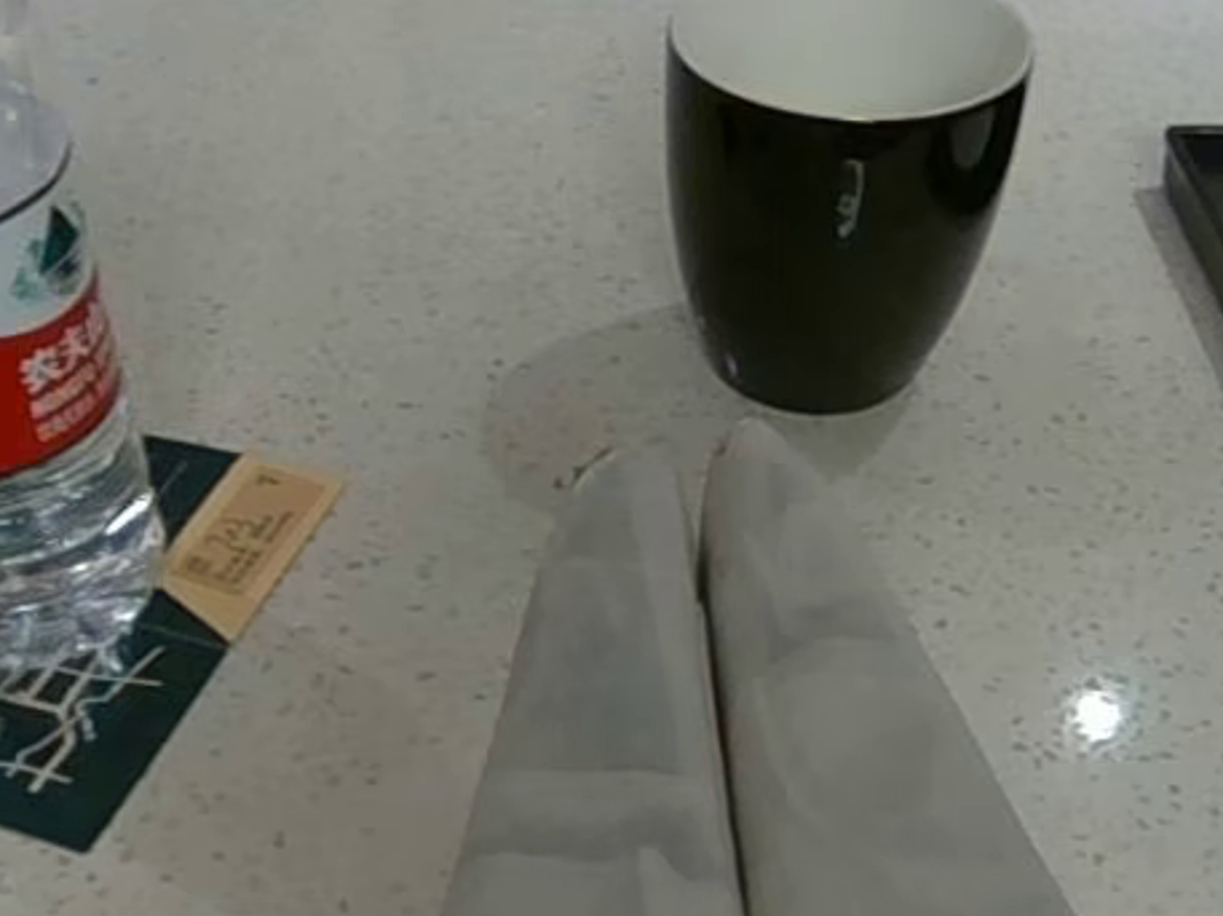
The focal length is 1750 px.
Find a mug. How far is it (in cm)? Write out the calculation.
Position in the image: (892, 70)
Edges: (670, 184), (1002, 184)
Size in pixels = 1002 - 670 = 332 px
True size: about 8.0 cm
Distance = focal length * true size / size in pixels = 1750 * 8.0 / 332 = 42.2 cm
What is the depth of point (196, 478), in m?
0.45
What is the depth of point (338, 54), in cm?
62.9
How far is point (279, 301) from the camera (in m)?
0.51
